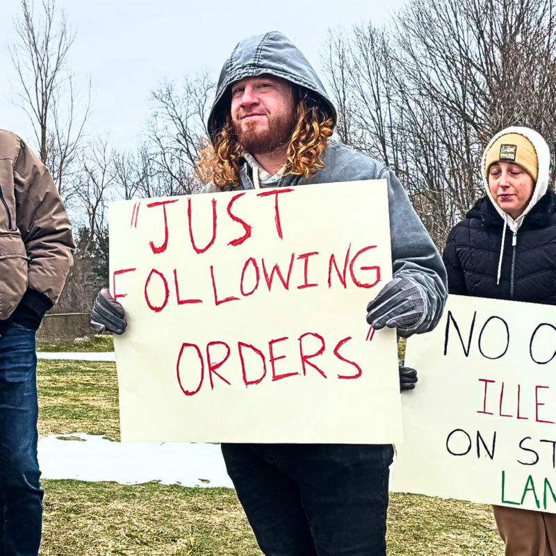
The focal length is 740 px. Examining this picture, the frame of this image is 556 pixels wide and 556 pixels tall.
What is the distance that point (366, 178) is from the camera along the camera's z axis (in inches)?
71.3

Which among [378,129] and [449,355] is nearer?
[449,355]

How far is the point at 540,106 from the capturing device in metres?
11.6

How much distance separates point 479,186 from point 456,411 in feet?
38.8

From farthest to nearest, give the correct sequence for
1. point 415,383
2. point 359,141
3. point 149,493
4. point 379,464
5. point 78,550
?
point 359,141, point 149,493, point 78,550, point 415,383, point 379,464

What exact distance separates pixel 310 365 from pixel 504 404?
3.44 ft

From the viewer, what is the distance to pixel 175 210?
188 cm

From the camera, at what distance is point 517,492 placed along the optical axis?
2.49 meters

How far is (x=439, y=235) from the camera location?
1508cm

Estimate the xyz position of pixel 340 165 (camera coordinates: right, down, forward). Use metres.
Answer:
(0.16, -0.28, 1.84)

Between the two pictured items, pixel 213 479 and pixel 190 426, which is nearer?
pixel 190 426

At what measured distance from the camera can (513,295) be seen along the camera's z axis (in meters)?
2.61

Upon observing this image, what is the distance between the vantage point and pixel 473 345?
8.32ft

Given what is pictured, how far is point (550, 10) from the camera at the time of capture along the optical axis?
1195 cm

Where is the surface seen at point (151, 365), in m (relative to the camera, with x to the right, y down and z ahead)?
(-0.32, 0.22, 1.87)

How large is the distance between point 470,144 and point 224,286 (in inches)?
529

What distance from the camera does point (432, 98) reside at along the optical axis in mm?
14922

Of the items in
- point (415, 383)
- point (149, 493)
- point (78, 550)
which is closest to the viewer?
point (415, 383)

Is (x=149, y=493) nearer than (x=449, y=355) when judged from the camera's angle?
No

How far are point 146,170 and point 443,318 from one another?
3389 cm

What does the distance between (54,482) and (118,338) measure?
2.78 m

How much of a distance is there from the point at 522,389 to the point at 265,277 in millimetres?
1171

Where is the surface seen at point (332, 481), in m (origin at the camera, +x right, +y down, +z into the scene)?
(0.13, 0.48, 1.75)
